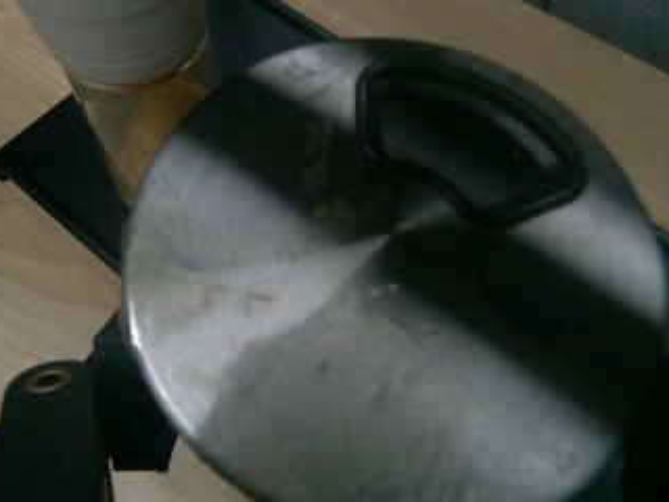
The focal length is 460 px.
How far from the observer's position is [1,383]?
8.77 inches

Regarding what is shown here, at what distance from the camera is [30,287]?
0.244 meters

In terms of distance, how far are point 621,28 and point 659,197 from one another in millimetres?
1614

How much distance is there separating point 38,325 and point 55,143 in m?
0.113

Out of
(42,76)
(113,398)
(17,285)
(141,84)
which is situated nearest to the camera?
(113,398)

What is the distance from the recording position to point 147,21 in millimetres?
150

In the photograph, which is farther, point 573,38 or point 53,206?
point 573,38

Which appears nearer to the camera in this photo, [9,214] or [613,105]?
[9,214]

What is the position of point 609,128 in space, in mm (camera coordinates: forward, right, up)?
(321, 184, 83)

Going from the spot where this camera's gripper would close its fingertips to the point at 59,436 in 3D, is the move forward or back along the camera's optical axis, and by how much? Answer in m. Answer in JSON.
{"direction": "back", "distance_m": 0.056}

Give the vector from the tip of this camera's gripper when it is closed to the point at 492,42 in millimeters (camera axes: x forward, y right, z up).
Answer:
(234, 117, 161)

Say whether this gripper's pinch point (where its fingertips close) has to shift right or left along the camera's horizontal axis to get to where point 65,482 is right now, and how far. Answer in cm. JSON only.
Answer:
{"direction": "left", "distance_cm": 3.1}

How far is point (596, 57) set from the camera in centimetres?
34.8

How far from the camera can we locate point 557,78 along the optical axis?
0.337 m

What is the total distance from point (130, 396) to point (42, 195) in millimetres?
235

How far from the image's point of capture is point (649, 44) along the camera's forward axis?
1.543 metres

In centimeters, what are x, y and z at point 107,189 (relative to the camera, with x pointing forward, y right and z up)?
(25.8, -13.4, 3.6)

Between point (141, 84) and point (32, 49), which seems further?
point (32, 49)

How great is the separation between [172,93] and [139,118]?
0.019 meters

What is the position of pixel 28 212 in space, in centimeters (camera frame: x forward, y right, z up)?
(26.3, -18.8, 2.4)

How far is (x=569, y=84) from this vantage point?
0.335 m

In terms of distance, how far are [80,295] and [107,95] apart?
0.411 ft

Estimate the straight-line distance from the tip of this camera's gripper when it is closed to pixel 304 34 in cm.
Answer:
26.6

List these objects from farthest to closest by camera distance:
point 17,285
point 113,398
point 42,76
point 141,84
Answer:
point 42,76, point 17,285, point 141,84, point 113,398

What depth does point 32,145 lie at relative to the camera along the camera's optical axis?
265 millimetres

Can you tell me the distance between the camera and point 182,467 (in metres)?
0.216
